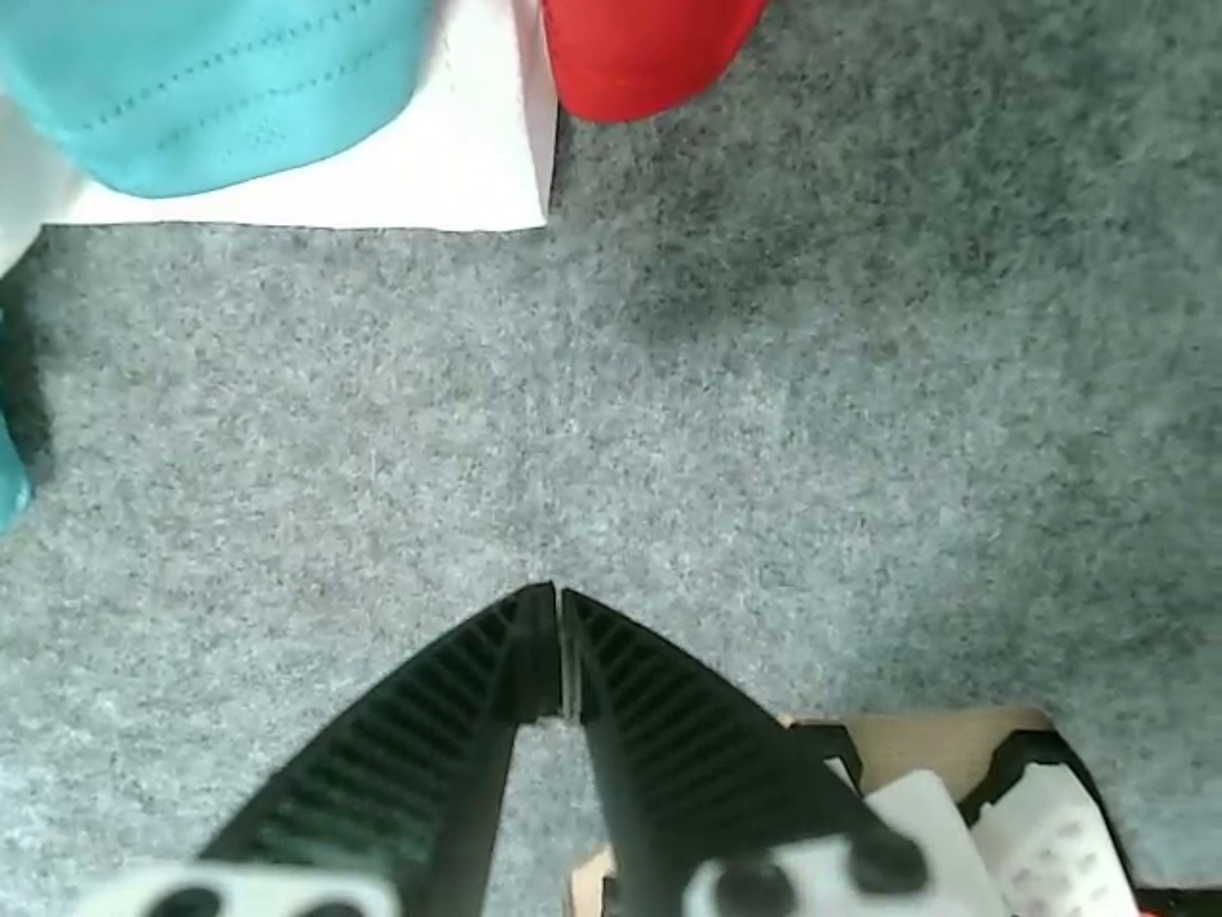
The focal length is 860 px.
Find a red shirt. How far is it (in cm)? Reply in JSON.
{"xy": [640, 48], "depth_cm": 13.7}
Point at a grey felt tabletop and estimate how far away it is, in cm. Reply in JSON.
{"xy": [860, 381], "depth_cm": 17.4}
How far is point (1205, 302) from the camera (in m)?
0.170
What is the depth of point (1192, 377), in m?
0.176
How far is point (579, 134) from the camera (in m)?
0.157
